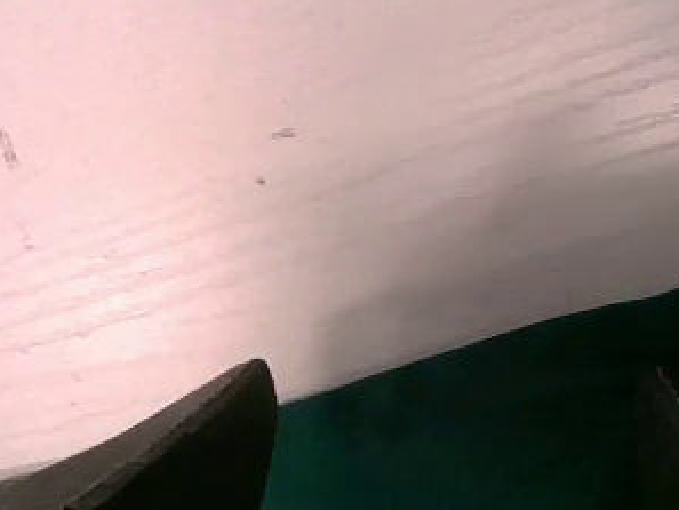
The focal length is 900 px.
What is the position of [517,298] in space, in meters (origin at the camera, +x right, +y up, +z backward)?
(0.030, -0.007, -0.151)

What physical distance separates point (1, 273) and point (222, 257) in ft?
0.188

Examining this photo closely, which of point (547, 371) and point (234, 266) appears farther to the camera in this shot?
point (234, 266)

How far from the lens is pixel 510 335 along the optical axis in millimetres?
151

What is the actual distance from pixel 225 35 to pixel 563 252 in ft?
0.245

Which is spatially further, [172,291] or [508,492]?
[172,291]

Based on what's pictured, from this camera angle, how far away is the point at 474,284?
154 mm

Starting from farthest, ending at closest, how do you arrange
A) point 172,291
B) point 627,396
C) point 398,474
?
1. point 172,291
2. point 398,474
3. point 627,396

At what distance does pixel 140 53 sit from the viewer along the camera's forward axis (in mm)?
181

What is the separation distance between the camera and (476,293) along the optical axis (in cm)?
15.4

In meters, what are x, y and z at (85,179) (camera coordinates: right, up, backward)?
(-0.050, 0.015, -0.193)

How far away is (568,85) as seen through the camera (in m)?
0.143

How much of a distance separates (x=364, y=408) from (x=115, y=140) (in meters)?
0.073

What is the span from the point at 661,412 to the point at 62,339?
13.2 centimetres

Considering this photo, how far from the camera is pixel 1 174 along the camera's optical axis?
203 millimetres

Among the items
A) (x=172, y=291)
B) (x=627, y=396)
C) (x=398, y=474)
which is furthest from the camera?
(x=172, y=291)

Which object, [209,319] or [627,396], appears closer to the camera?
[627,396]

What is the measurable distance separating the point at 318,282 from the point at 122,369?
0.171ft

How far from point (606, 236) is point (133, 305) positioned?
0.327 ft

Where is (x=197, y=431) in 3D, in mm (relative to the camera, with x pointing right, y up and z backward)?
(-17, -22, -115)

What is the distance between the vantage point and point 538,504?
0.153 m

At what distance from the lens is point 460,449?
0.159 metres

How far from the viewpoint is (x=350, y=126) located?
0.163 m
